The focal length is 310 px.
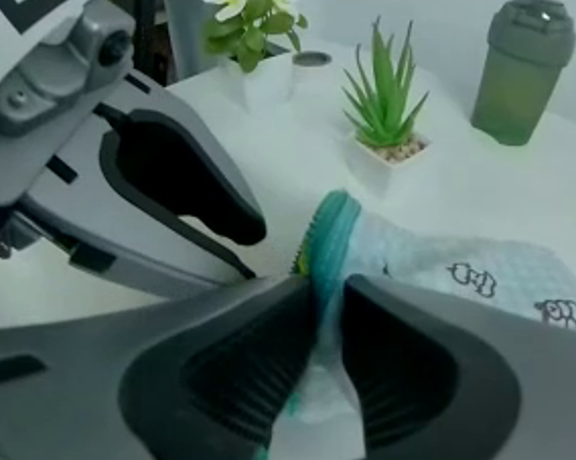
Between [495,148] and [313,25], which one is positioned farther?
[313,25]

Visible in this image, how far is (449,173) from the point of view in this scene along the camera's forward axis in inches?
10.07

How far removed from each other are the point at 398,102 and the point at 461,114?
19.2 cm

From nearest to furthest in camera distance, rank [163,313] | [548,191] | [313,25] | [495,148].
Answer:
[163,313] < [548,191] < [495,148] < [313,25]

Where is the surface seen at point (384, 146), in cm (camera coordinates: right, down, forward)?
(7.0, -5.8, 21.0)

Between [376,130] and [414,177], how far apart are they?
75 millimetres

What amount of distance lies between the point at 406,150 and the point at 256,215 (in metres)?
0.122

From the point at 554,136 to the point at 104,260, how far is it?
0.433m

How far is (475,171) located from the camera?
25.4 centimetres

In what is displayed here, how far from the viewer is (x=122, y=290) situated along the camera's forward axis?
0.683 feet

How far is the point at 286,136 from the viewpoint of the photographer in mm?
304

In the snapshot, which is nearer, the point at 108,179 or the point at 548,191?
the point at 108,179

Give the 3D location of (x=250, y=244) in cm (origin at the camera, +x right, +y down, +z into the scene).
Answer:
(-2.1, 0.8, 17.6)

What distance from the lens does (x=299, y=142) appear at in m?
0.296

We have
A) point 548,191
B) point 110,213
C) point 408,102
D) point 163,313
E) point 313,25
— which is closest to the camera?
point 163,313

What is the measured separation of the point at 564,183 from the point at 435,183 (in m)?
0.142

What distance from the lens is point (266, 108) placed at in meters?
0.333

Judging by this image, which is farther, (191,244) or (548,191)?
(548,191)

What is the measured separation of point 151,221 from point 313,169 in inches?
6.90

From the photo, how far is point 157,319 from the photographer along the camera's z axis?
3.27 inches

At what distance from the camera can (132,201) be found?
4.65 inches

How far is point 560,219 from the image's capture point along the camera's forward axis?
0.682 ft

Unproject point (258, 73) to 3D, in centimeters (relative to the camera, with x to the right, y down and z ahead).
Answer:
(-3.4, -15.6, 28.5)
